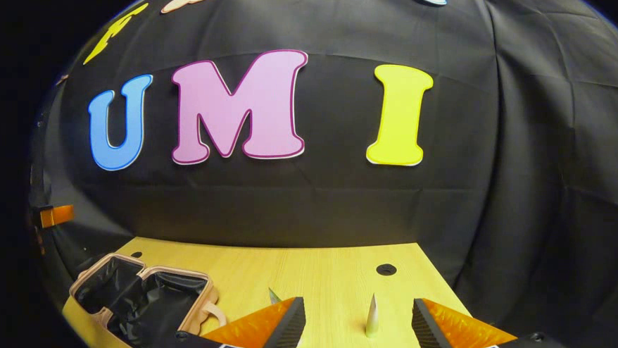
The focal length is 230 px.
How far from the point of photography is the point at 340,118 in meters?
0.521

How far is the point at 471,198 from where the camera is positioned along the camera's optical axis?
57.5 centimetres

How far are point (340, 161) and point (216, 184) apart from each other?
33.2 centimetres

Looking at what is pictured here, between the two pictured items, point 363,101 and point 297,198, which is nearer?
point 363,101

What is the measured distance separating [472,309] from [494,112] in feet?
2.613

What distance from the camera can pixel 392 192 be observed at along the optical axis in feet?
1.891

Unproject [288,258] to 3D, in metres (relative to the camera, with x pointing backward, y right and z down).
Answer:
(-0.607, -0.065, 0.268)

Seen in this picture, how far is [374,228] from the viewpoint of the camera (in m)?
0.613

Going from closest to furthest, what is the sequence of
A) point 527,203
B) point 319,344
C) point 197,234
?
point 319,344, point 527,203, point 197,234

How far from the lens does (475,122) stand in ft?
1.716

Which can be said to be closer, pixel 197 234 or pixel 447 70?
pixel 447 70

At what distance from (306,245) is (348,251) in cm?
12.9

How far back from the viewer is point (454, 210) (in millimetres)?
587

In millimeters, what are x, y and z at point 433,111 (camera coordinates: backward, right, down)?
(-517, 318, -201)

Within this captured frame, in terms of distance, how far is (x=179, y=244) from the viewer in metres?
0.693

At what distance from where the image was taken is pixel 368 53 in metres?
0.482

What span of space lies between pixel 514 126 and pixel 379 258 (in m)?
0.639

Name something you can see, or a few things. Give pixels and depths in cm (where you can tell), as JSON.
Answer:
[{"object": "pale upright tube", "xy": [371, 315], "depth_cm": 28.8}, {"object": "pink suitcase", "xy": [145, 292]}, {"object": "green tube", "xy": [272, 295]}]
